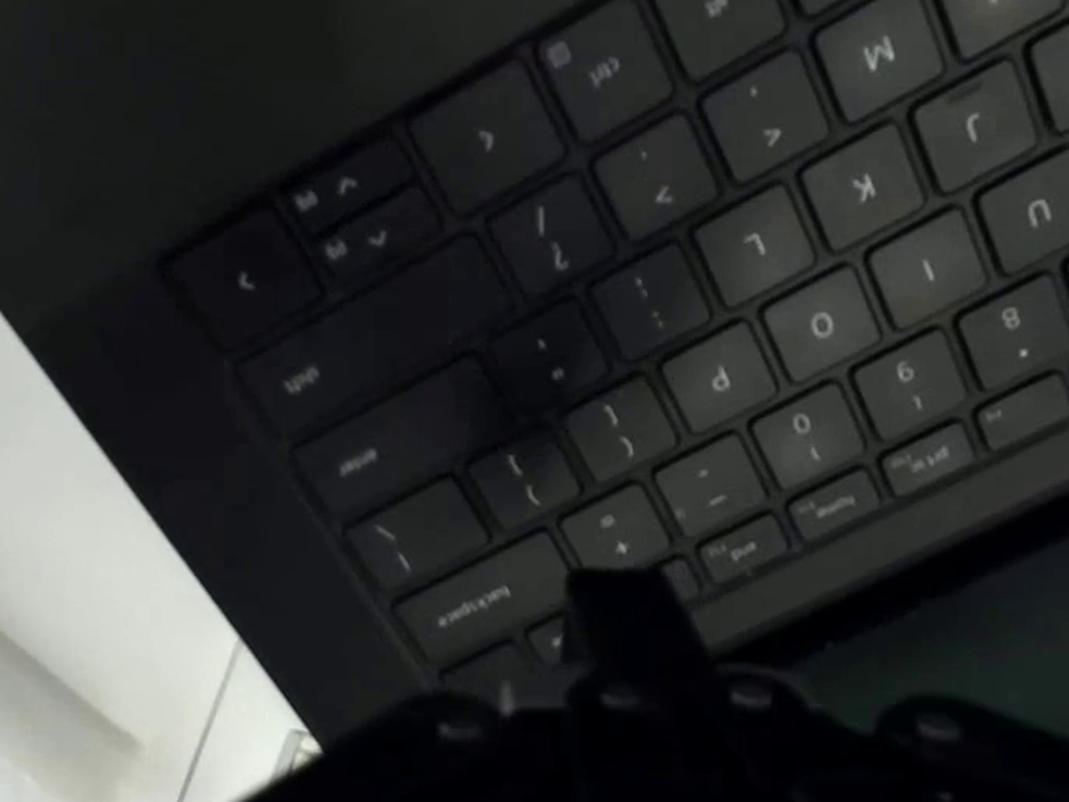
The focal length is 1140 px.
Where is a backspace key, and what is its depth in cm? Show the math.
Pixel: (481, 597)
Opposite edges: (414, 638), (562, 562)
Size in the image = √((562 − 414)² + (638 − 562)²) = 166 px
Real size ≈ 3.1 cm
Distance from the camera = focal length × real size / size in the image = 1140 × 3.1 / 166 = 21.3 cm
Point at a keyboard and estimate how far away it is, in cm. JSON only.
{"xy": [819, 239], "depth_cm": 18.5}
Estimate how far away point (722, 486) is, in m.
0.20
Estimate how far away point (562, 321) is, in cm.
18.9
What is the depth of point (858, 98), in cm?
17.4
